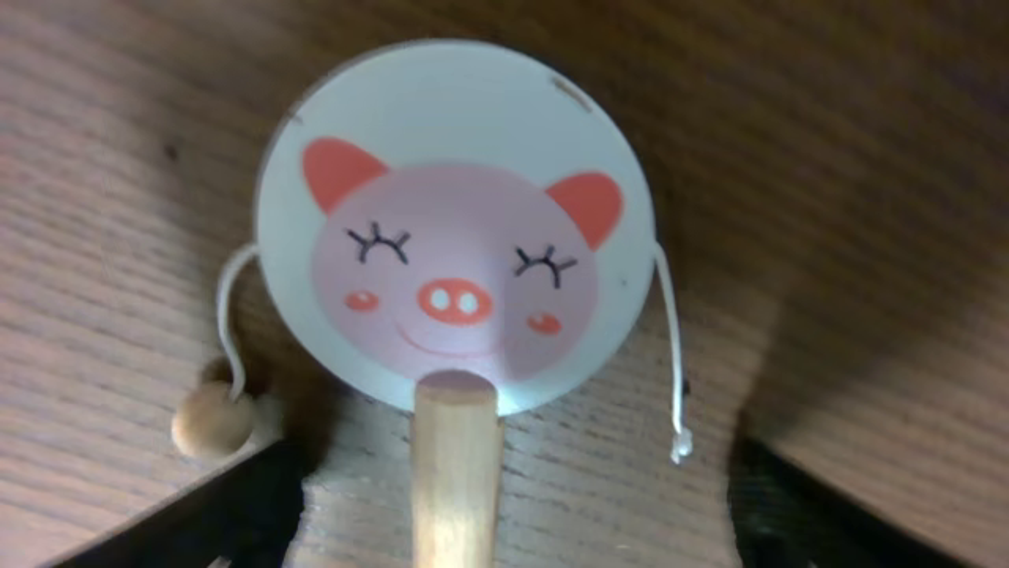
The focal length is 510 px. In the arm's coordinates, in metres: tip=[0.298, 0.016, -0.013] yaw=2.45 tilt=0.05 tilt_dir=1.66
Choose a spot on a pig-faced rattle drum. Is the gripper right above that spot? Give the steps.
Pig-faced rattle drum: pixel (457, 250)
Spot straight below the gripper: (503, 465)
Error right in the image ≈ -0.006 m
Error up in the image ≈ 0.048 m
Image right, in the arm's axes = (cos(yaw), sin(yaw)) = (cos(2.45), sin(2.45)) = (-0.770, 0.638)
Image up, in the arm's axes = (-sin(yaw), cos(yaw)) = (-0.638, -0.770)
Move = error right × image right + error up × image up = -0.006 × (-0.770, 0.638) + 0.048 × (-0.638, -0.770) = (-0.026, -0.041) m
Goal = tip + move = (0.298, 0.016) + (-0.026, -0.041) = (0.272, -0.025) m
Distance to move = √((-0.026)² + (-0.041)²) = 0.049 m
Lined up (within 0.02 m)? 0.049 ≥ 0.02, so no
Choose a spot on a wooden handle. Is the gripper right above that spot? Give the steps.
Wooden handle: pixel (457, 425)
Spot straight below the gripper: (503, 465)
Error right in the image ≈ -0.007 m
Error up in the image ≈ 0.023 m
Image right, in the arm's axes = (cos(yaw), sin(yaw)) = (cos(2.45), sin(2.45)) = (-0.770, 0.638)
Image up, in the arm's axes = (-sin(yaw), cos(yaw)) = (-0.638, -0.770)
Move = error right × image right + error up × image up = -0.007 × (-0.770, 0.638) + 0.023 × (-0.638, -0.770) = (-0.009, -0.022) m
Goal = tip + move = (0.298, 0.016) + (-0.009, -0.022) = (0.289, -0.006) m
Distance to move = √((-0.009)² + (-0.022)²) = 0.024 m
Lined up (within 0.02 m)? 0.024 ≥ 0.02, so no
